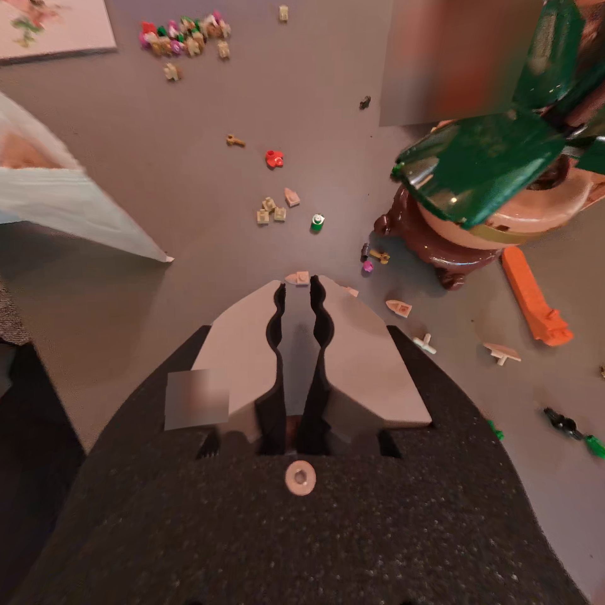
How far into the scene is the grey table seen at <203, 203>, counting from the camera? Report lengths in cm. Its depth is about 18.2 cm.
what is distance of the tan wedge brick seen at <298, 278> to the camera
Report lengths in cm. The tan wedge brick seen at <298, 278> sits about 17.0 cm away.
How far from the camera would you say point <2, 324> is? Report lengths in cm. About 79.7 cm.
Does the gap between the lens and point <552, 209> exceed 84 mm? yes
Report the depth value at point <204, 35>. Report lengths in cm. Close to 23.0 cm.
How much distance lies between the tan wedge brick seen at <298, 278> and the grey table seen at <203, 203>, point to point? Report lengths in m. 0.089 m or so.
